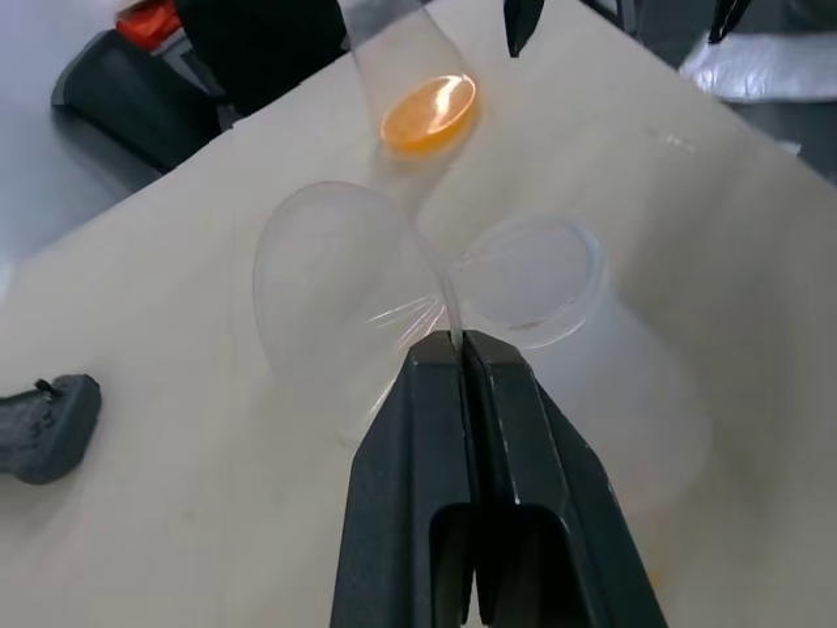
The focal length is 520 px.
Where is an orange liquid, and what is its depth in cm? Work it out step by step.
Pixel: (432, 117)
Edge pixels: (391, 146), (474, 84)
Size in the image = √((474 - 391)² + (146 - 84)²) = 104 px
Actual size ≈ 9.4 cm
Depth = focal length × actual size / size in the image = 520 × 9.4 / 104 = 47.0 cm
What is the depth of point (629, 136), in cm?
37.3
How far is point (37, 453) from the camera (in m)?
0.44
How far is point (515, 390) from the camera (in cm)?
7.0
